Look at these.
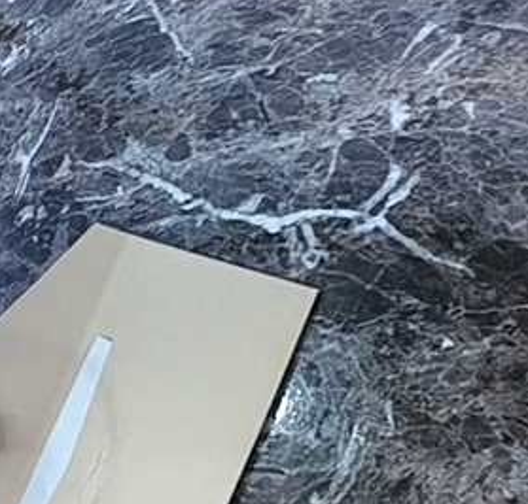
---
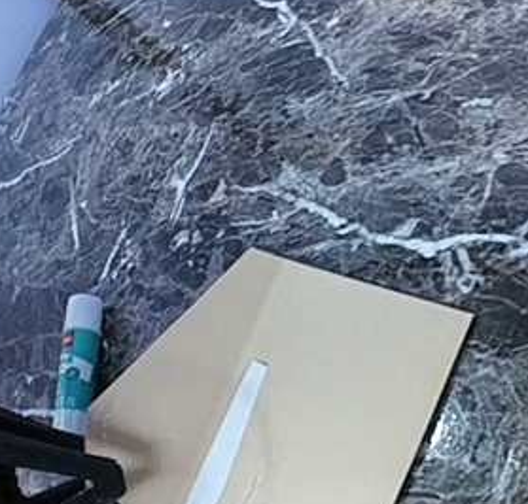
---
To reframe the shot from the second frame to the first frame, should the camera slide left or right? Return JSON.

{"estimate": "right"}

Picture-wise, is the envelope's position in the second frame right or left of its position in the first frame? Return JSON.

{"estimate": "right"}

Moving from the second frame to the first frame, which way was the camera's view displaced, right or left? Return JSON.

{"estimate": "right"}

